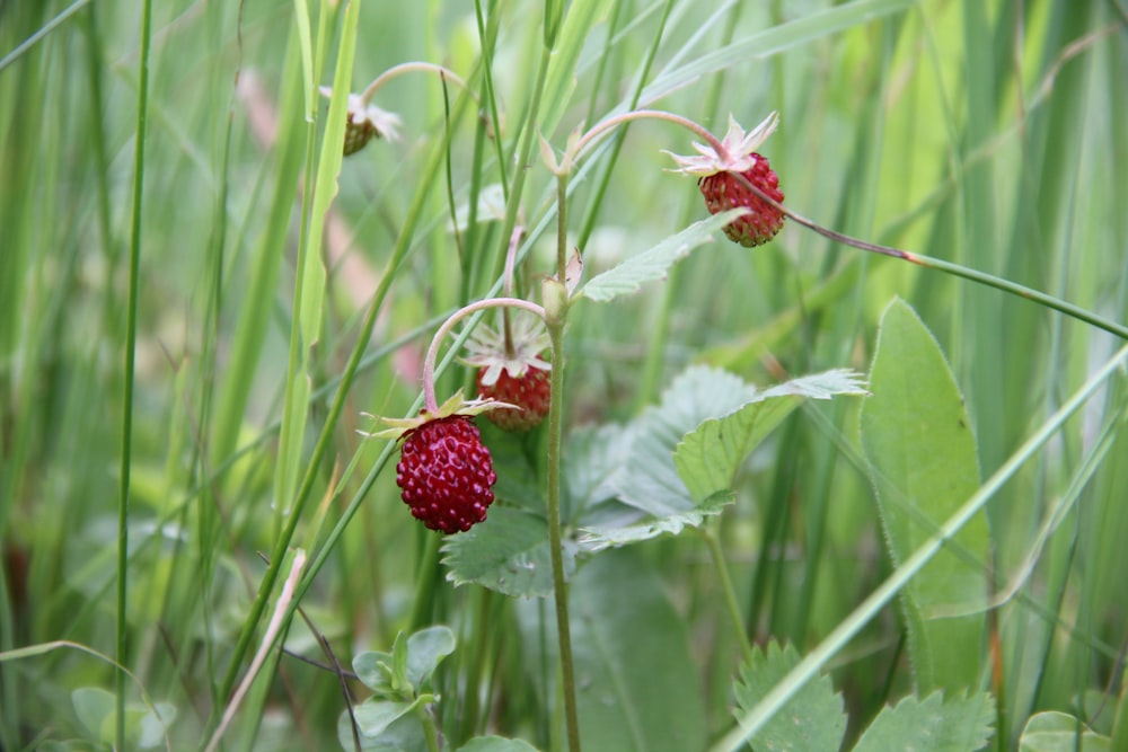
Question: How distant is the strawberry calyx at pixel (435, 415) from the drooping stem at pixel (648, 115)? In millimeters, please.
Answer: 44 mm

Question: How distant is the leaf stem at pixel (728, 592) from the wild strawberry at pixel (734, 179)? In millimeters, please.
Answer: 60 mm

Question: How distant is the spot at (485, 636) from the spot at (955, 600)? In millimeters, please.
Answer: 67 mm

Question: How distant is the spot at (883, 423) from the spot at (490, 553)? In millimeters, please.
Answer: 58 mm

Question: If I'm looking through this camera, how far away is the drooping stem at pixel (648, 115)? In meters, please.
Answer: 0.18 m

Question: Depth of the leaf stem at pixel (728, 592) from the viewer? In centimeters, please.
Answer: 21 cm

